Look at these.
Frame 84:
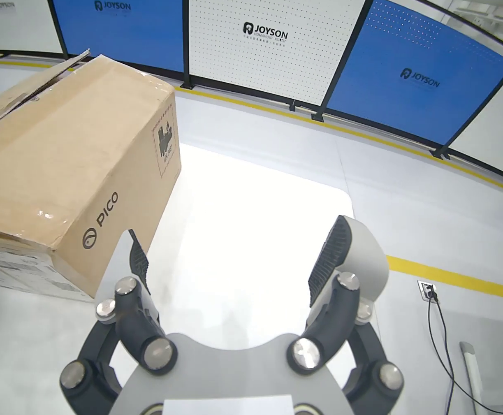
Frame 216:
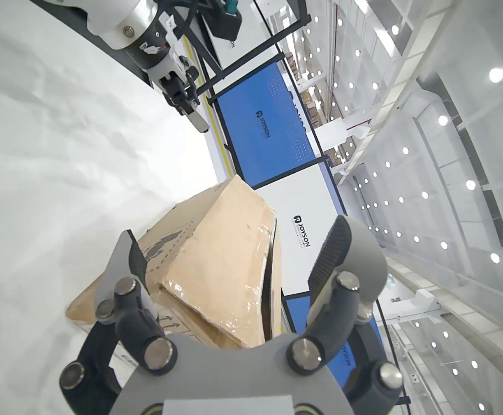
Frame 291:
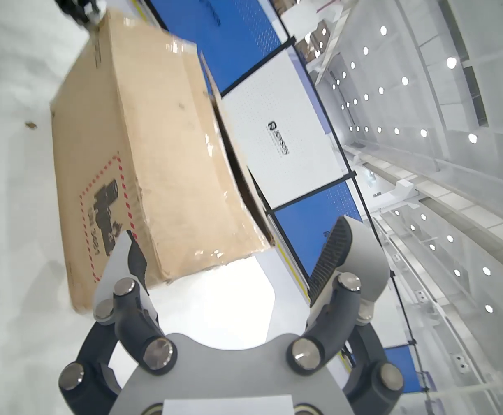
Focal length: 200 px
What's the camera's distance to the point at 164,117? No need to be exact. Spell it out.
Twenty centimetres
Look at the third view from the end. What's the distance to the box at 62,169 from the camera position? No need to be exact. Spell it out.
Seventeen centimetres
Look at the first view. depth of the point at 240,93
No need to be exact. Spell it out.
Two hundred twenty-nine centimetres
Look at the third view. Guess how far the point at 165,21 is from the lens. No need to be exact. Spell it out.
Two hundred thirteen centimetres
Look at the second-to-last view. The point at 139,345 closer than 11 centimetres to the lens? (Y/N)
Y
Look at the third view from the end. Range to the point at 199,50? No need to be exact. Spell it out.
Two hundred four centimetres
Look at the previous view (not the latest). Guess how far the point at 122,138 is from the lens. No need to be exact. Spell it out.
Thirty-eight centimetres
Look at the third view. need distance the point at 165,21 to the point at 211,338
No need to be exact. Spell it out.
Three hundred twelve centimetres
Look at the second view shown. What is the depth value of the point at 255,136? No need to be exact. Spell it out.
Two hundred seventy-nine centimetres
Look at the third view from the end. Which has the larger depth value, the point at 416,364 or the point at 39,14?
The point at 39,14
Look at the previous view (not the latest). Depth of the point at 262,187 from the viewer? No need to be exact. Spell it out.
Two hundred seventy-nine centimetres
